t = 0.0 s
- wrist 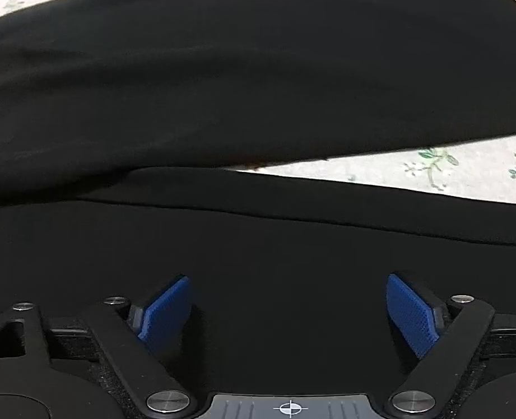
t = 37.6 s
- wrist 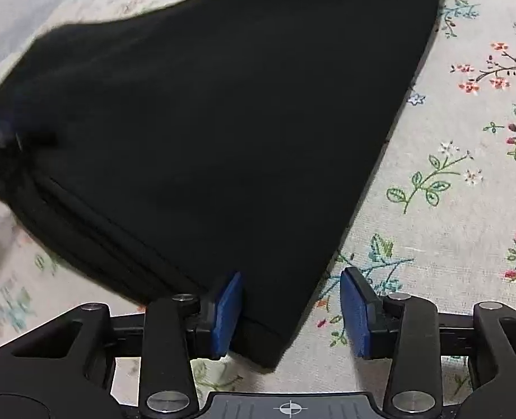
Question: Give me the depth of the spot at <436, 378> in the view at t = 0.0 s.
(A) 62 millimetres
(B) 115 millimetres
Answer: A

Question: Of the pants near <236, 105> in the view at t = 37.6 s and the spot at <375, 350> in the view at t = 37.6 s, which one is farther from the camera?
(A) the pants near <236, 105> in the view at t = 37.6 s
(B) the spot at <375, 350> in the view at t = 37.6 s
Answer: A

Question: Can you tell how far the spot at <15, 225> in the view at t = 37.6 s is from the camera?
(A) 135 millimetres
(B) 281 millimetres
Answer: B

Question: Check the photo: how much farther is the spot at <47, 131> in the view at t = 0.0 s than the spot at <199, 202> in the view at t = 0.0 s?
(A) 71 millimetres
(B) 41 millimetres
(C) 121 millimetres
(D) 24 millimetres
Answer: B

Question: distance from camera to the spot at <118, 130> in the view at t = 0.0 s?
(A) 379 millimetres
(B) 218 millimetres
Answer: B

